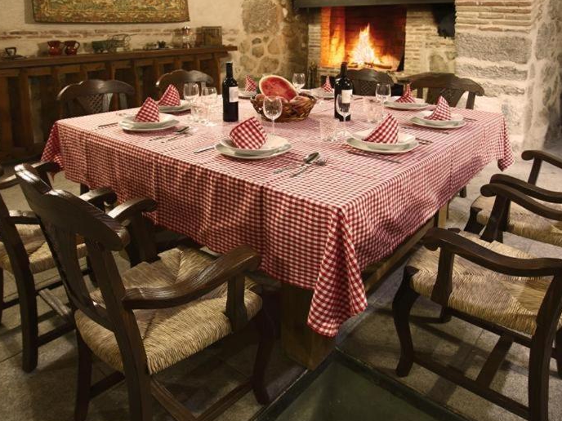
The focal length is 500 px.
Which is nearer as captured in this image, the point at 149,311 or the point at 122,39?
the point at 149,311

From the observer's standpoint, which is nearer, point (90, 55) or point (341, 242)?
point (341, 242)

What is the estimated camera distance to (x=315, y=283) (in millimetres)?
1436

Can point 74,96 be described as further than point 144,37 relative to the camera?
No

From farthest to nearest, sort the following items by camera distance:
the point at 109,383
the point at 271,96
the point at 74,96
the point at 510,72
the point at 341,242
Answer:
the point at 510,72, the point at 74,96, the point at 271,96, the point at 109,383, the point at 341,242

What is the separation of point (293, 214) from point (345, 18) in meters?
5.81

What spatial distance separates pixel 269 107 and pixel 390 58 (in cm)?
466

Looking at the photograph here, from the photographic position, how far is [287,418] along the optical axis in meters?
1.66

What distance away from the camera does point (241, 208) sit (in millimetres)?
1583

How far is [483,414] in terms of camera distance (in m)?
1.63

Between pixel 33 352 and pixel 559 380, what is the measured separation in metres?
1.90

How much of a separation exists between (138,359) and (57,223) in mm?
376

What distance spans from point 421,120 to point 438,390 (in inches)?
46.2

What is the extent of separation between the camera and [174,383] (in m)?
1.78

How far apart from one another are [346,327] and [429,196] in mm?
653

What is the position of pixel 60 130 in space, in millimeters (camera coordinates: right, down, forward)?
(-1034, -372, 2421)

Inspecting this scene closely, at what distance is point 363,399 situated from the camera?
1.77 metres

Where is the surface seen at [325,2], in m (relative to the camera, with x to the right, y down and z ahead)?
(0.54, -2.50, 6.09)

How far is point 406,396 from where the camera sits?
65.9 inches

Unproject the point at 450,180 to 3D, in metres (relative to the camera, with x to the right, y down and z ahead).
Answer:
(0.68, -0.12, 1.99)

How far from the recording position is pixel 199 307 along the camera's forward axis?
4.86 feet

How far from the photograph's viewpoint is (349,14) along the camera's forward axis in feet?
21.5

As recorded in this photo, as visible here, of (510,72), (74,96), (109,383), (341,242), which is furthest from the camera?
(510,72)
